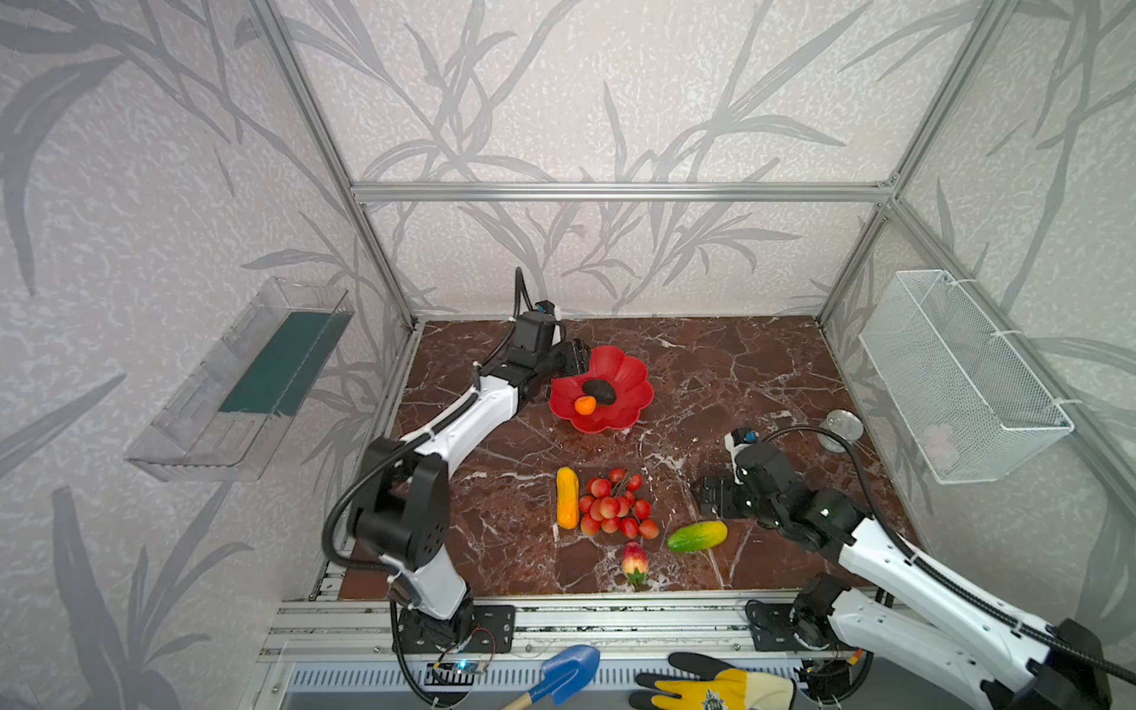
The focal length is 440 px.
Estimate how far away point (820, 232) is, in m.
1.08
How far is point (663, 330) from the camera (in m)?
1.22
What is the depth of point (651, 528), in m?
0.84
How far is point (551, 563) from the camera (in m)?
0.83
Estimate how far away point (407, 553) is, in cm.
46.8
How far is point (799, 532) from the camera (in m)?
0.56
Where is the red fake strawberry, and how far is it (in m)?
(635, 562), 0.784 m
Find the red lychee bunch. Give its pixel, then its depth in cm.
(611, 505), 81.6 cm
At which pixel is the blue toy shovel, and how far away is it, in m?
(567, 669), 0.716 m
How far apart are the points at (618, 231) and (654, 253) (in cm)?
11.7
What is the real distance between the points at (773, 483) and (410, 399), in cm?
84.2
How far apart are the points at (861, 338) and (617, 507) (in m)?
0.63
